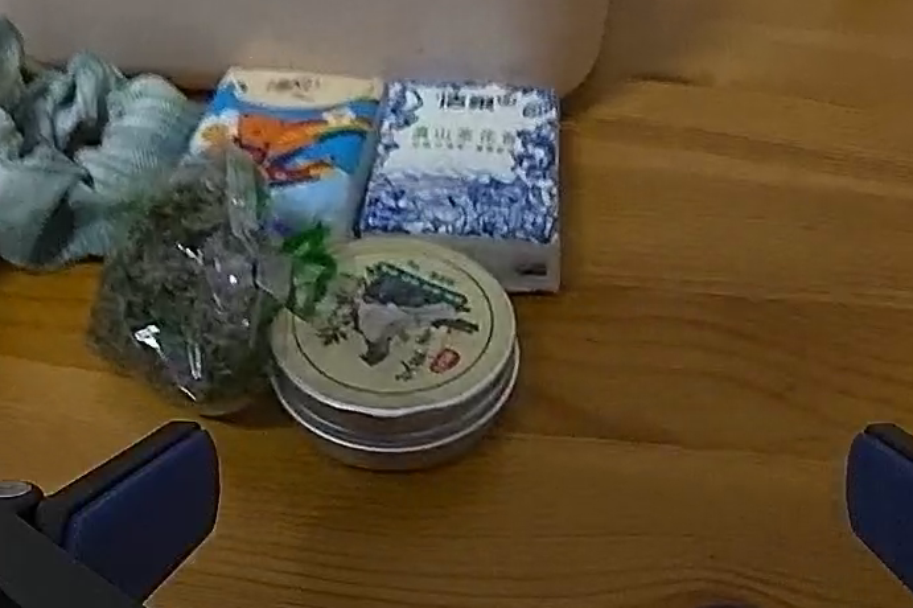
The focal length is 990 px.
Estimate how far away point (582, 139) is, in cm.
29.7
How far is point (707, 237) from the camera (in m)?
0.27
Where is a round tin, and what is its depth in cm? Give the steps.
Pixel: (397, 353)
Edge pixels: (329, 291), (485, 433)
Span in pixels = sqrt((485 - 329)^2 + (433 - 291)^2) = 211 px
Physical span: about 4.5 cm
Depth = focal length * physical span / span in pixels = 990 * 4.5 / 211 = 21.1 cm
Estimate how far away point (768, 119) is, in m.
0.31
